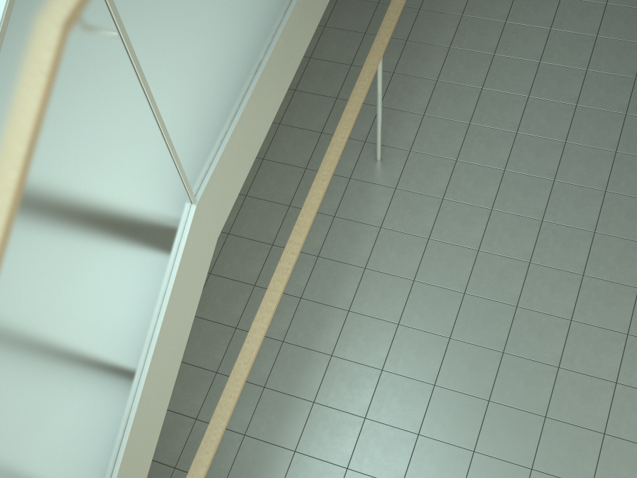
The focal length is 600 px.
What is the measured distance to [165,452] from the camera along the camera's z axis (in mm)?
3383

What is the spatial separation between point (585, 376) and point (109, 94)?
9.58ft

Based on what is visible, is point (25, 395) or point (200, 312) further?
point (200, 312)

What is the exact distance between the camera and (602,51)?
4.86 metres

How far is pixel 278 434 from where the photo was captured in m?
3.39

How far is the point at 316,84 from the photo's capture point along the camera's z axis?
16.3ft

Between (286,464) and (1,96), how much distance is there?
248 centimetres

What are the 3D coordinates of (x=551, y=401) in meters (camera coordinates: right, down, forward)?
(1.34, 0.90, 3.37)

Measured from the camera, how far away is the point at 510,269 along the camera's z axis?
390cm

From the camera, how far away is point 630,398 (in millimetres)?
3341

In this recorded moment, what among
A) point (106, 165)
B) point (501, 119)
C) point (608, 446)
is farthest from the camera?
point (501, 119)

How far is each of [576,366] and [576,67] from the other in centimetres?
229

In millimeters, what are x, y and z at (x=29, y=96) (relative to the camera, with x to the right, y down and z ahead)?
(-634, -298, 1465)

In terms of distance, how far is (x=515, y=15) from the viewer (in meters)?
5.15

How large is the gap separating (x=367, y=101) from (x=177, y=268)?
9.64 feet

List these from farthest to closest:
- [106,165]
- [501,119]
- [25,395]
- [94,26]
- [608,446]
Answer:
[501,119] → [608,446] → [106,165] → [94,26] → [25,395]

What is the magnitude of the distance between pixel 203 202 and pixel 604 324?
2.56m

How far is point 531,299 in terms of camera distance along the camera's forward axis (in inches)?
148

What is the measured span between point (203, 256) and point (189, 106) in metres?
0.52

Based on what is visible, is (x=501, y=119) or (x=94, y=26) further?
(x=501, y=119)

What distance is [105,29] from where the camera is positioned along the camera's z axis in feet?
5.55

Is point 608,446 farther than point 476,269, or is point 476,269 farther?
point 476,269

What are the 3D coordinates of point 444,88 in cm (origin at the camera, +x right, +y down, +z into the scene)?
(89, -101, 482)
